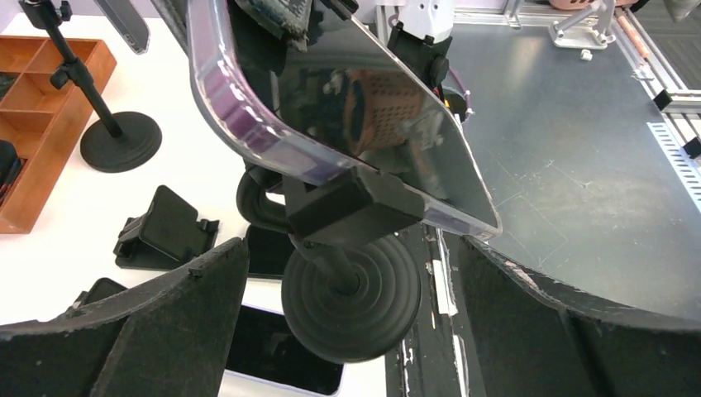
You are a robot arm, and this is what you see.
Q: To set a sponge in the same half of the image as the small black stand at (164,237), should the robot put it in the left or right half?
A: Left
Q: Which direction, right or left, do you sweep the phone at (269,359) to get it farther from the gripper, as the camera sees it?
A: Left
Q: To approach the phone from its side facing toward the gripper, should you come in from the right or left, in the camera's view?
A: Right
